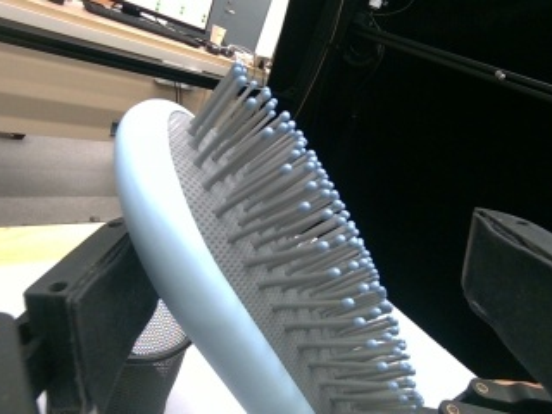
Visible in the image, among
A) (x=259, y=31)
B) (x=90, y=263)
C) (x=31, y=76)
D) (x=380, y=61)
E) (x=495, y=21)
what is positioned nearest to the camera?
(x=90, y=263)

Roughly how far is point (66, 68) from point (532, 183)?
1449mm

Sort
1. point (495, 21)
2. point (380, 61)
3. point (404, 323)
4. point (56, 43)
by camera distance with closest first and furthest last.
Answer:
point (404, 323) → point (56, 43) → point (495, 21) → point (380, 61)

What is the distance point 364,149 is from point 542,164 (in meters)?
0.617

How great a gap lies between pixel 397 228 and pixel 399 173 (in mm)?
202

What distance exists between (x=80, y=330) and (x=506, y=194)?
1239 millimetres

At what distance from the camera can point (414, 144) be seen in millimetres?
1315

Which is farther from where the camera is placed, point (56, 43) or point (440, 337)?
point (440, 337)

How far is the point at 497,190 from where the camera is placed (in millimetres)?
1102

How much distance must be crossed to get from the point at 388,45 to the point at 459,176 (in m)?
0.515

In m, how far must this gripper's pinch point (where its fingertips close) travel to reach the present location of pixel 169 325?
0.179

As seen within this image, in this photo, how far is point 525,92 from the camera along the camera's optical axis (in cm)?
100.0

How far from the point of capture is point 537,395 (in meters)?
0.158

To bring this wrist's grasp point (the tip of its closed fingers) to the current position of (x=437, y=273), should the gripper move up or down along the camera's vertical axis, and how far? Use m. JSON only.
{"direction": "down", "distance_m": 0.214}

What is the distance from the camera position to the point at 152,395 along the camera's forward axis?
9.60 inches

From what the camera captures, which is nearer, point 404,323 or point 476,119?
point 404,323

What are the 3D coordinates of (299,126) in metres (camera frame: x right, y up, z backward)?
(0.093, 0.318, -1.486)

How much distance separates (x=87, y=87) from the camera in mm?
1271

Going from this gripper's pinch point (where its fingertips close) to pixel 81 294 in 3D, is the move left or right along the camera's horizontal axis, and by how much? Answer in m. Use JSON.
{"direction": "left", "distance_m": 0.042}

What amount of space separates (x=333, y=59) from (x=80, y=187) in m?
1.224

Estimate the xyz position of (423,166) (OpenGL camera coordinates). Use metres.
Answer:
(0.508, 0.140, -1.290)

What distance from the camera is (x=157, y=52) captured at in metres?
1.315

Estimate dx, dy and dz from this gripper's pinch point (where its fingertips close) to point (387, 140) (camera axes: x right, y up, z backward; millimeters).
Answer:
(409, 257, -1294)

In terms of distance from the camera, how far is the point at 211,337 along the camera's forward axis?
0.080 metres

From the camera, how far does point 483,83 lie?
110.6 centimetres

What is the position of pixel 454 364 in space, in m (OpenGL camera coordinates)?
(0.224, -0.198, -0.468)

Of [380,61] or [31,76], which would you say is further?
[380,61]
